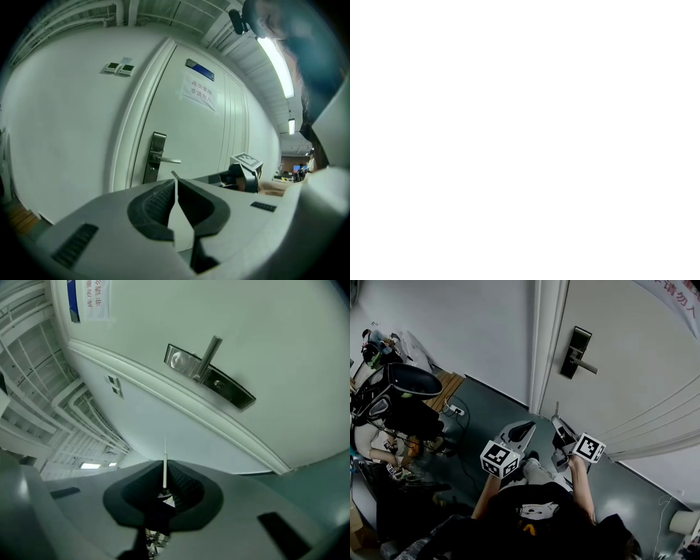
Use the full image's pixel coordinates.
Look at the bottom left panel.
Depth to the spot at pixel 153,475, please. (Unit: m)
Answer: It's about 0.084 meters away.
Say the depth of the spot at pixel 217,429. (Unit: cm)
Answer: That's 43.7 centimeters.
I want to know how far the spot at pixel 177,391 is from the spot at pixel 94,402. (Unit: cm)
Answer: 165.4 centimeters
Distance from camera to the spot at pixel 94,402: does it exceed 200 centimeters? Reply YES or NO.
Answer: NO
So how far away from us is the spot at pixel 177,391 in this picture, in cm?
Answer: 38.0 centimeters or so.
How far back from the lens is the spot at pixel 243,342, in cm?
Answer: The camera is 16.3 centimeters from the spot at pixel 243,342.
